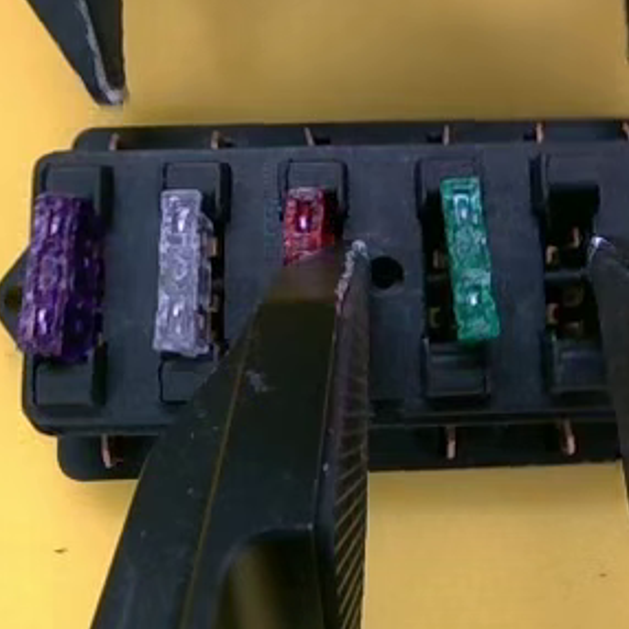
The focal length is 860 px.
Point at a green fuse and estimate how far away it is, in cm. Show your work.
Position in the image: (471, 269)
Opposite edges: (458, 179), (480, 339)
Size in the image = √((480 - 458)² + (339 - 179)²) = 162 px
Actual size ≈ 2.0 cm
Distance = focal length · actual size / size in the image = 860 · 2.0 / 162 = 10.6 cm
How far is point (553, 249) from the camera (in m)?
0.112
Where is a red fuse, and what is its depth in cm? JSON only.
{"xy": [309, 210], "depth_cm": 10.7}
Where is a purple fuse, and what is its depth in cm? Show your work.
Position in the image: (60, 309)
Opposite edges: (54, 357), (72, 197)
Size in the image = √((72 - 54)² + (357 - 197)²) = 161 px
Actual size ≈ 1.9 cm
Distance = focal length · actual size / size in the image = 860 · 1.9 / 161 = 10.1 cm
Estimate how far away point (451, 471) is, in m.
0.124
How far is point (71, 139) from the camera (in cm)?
13.4
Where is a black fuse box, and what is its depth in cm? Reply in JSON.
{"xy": [520, 396], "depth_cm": 10.7}
